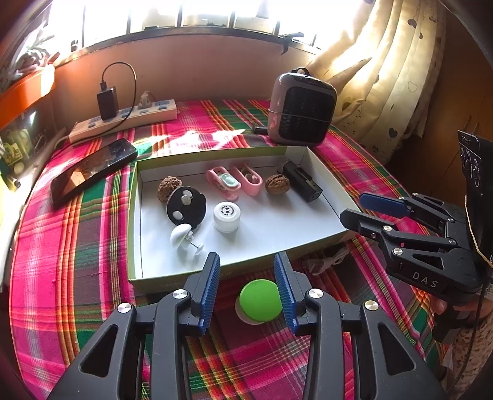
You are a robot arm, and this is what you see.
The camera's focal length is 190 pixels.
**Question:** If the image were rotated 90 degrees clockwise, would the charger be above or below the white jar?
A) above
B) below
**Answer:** A

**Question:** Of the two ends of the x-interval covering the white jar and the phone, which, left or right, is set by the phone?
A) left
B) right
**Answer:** A

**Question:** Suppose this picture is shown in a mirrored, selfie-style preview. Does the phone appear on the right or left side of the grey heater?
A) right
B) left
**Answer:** A

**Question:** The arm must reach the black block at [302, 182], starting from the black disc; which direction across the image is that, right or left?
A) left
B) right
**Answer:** B

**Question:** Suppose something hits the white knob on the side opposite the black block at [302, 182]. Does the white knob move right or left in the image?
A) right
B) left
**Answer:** A

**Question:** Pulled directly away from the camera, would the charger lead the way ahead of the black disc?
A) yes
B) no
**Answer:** A

